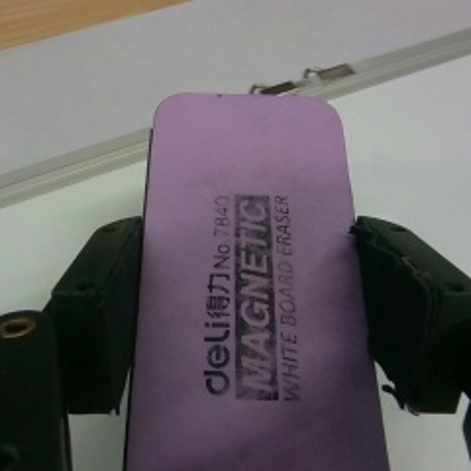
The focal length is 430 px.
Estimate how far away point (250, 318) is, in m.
0.082
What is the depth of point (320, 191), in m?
0.095
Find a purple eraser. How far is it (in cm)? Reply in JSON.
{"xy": [256, 391], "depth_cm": 7.7}
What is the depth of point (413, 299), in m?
0.070
